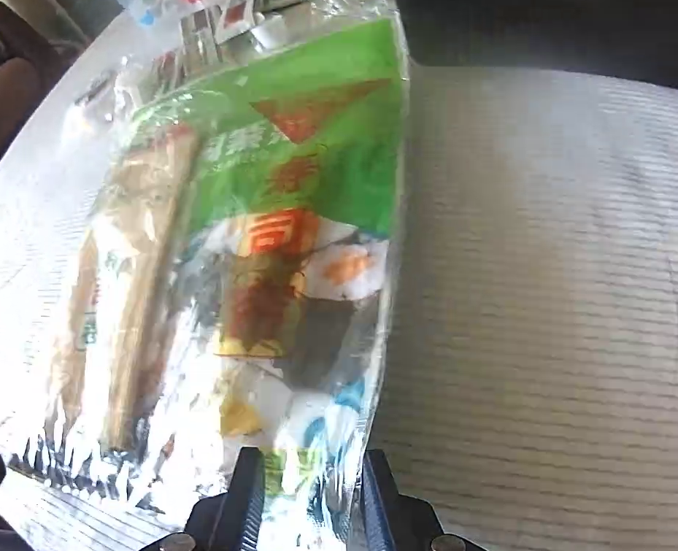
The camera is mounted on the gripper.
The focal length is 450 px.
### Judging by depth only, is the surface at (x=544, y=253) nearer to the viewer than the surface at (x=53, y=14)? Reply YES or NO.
YES

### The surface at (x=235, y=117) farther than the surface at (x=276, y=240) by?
around 7.5 cm

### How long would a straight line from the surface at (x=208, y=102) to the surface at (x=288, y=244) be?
around 16.8 cm

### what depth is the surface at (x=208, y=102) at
around 29.8 cm

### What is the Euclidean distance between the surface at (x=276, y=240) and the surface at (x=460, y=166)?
around 9.7 cm

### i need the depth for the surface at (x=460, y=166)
around 21.2 cm

